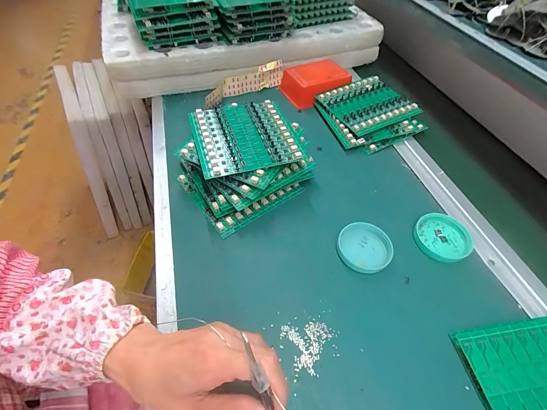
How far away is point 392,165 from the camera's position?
0.459 metres

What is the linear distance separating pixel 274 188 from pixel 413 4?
113.5 cm

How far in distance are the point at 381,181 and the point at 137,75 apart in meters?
0.457

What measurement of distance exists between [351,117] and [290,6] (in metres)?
0.258

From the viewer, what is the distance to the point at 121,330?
246 mm

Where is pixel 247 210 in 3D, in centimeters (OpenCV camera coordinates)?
(-3.4, 0.7, 37.8)

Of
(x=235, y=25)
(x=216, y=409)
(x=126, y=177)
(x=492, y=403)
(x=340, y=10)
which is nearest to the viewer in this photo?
(x=216, y=409)

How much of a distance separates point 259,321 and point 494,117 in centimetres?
58.6

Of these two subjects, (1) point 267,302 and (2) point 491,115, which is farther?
(2) point 491,115

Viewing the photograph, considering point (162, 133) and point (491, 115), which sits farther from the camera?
point (491, 115)

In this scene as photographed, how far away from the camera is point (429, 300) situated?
12.63 inches

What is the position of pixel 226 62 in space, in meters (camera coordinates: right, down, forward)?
(-0.090, -0.270, 0.543)

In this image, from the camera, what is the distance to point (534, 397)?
0.253m

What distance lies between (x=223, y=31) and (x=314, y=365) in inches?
21.68

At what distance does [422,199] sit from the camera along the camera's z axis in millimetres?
412

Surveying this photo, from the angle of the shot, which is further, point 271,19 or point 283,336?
point 271,19

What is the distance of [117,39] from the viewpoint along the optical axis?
538 millimetres

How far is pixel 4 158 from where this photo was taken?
1510 millimetres

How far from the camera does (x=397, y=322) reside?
305mm

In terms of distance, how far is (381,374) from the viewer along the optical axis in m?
0.273

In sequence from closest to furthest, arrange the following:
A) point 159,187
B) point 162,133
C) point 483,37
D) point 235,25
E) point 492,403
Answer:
point 492,403 < point 159,187 < point 162,133 < point 235,25 < point 483,37

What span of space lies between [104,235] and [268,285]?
115.3 cm

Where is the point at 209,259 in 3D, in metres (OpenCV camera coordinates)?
(-0.074, 0.063, 0.331)
